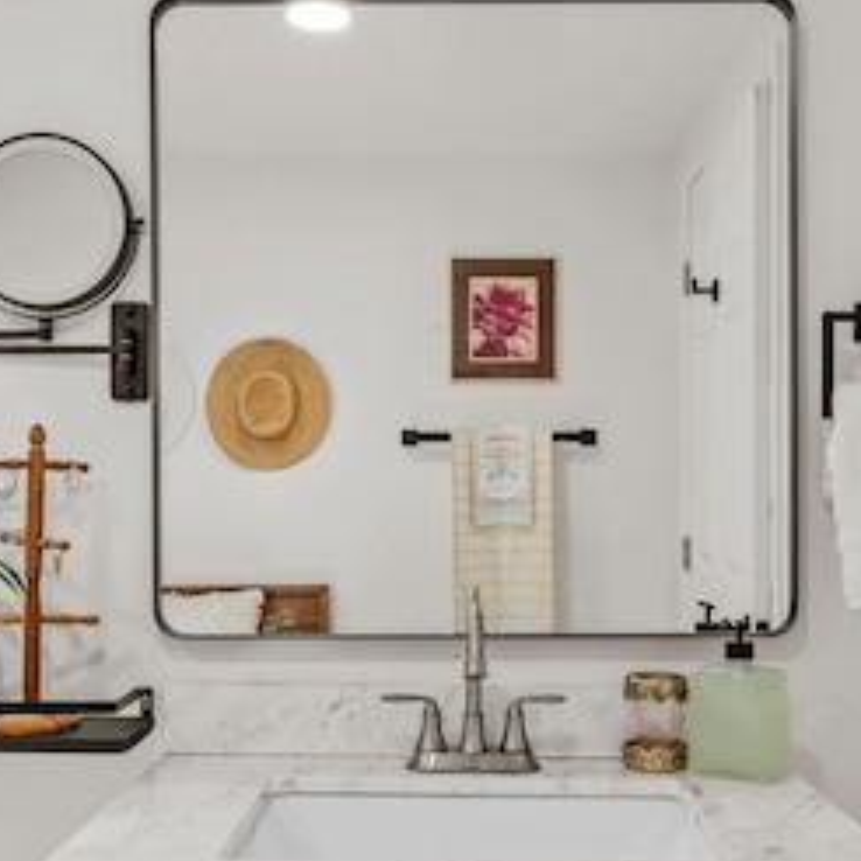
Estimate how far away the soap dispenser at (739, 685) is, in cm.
174.1
